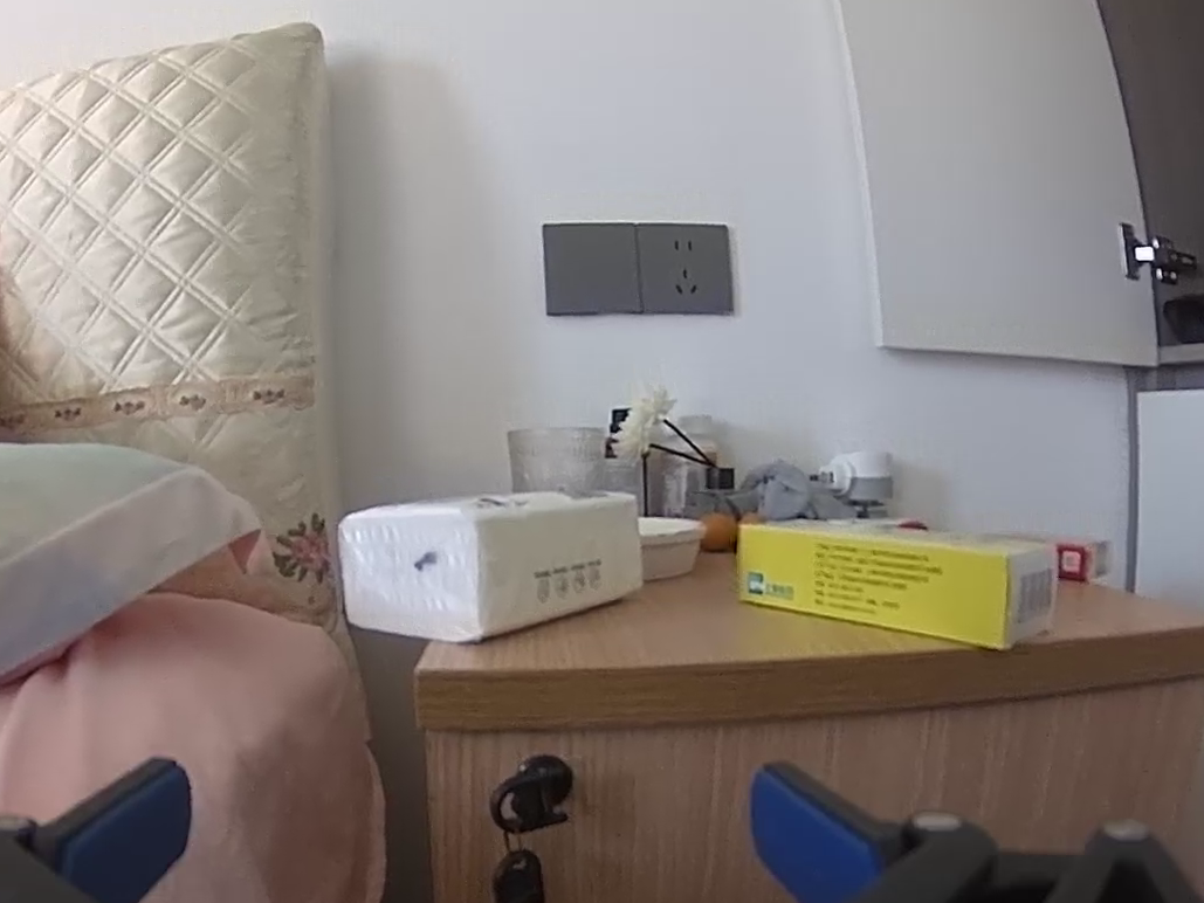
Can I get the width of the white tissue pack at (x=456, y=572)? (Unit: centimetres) Around 5.8 cm across.
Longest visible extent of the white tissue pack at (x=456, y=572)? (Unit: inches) Somewhere around 6.1 in.
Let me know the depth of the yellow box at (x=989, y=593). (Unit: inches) Around 12.2 in.
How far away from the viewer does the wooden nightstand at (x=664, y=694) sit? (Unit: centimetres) About 32.6 cm from the camera.
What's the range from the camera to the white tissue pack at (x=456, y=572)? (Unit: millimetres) Estimated at 367 mm.
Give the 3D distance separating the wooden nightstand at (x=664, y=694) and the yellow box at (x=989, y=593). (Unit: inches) I get 5.6 in.
